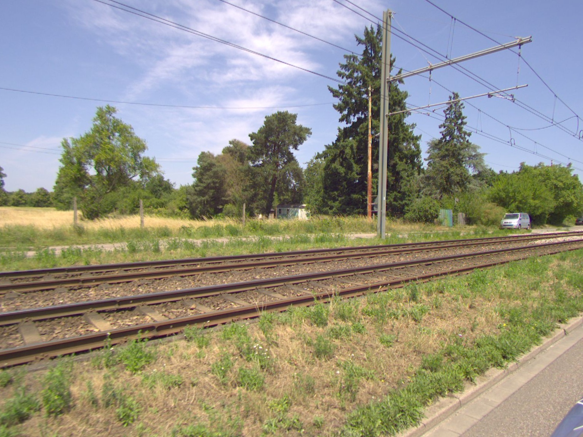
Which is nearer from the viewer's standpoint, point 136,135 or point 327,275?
point 327,275

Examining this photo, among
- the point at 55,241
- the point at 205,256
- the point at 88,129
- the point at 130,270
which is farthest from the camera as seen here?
the point at 88,129

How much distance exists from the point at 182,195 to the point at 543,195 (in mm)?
57832

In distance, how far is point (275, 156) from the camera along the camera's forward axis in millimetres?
48414

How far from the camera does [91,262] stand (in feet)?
30.3

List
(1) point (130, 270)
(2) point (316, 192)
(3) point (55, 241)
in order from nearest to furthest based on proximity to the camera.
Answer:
(1) point (130, 270) → (3) point (55, 241) → (2) point (316, 192)

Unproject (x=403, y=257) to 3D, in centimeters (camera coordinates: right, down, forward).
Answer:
(360, 121, 1218)

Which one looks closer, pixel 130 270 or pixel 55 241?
pixel 130 270

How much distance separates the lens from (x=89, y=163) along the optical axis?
3744 cm

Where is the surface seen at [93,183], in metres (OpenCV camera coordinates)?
(-18.29, -3.08, 34.55)

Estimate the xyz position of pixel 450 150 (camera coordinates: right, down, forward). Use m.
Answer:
(18.84, -7.75, 44.84)

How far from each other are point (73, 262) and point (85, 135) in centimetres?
2968

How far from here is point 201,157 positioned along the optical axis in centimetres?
5763

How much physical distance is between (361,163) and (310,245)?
89.7ft

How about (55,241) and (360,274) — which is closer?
(360,274)

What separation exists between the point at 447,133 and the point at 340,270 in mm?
41346

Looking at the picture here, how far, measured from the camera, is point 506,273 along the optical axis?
7.64 metres

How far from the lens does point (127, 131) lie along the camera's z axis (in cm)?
3552

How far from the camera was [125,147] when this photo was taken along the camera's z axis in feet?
110

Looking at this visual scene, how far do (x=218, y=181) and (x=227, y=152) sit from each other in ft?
20.4

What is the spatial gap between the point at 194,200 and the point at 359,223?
35.1 meters

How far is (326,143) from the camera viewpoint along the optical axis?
41.4 m

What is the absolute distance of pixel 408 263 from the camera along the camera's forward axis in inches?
413
